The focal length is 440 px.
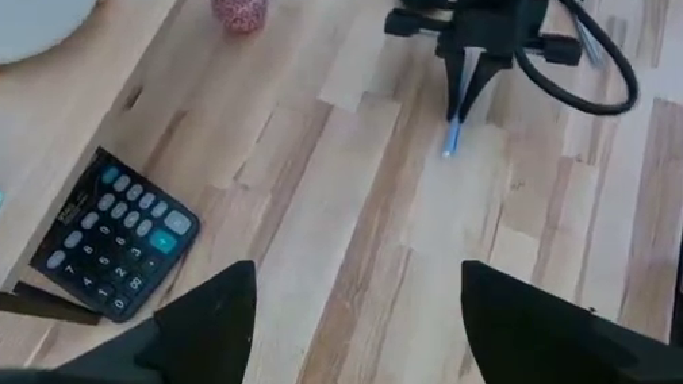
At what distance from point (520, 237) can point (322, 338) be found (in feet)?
0.742

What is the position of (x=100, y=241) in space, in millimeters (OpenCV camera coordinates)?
(-221, 45, 389)

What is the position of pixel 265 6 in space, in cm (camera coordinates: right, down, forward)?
(-8.4, -20.4, 48.3)

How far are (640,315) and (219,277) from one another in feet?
1.579

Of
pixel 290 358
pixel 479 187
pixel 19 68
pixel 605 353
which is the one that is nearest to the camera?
pixel 605 353

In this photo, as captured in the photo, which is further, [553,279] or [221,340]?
[553,279]

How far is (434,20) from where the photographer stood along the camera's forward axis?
16.88 inches

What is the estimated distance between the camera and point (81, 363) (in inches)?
2.25

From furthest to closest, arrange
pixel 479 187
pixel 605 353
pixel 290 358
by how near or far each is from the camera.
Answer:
pixel 479 187 → pixel 290 358 → pixel 605 353

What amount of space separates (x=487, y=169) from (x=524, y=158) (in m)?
0.047

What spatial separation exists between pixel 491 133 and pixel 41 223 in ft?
1.422

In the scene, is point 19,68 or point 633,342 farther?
point 19,68

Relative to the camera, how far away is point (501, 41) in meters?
0.397

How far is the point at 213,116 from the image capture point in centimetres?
45.9

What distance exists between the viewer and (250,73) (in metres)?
0.484

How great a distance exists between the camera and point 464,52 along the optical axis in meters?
0.427

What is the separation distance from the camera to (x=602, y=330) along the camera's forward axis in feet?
0.231

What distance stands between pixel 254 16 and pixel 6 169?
0.301 meters

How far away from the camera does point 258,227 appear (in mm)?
421

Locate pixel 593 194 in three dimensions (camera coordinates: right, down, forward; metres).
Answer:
(0.272, 0.003, 0.486)

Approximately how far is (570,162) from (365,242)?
9.95 inches

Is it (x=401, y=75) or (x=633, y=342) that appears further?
(x=401, y=75)

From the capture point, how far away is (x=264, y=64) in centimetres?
49.0
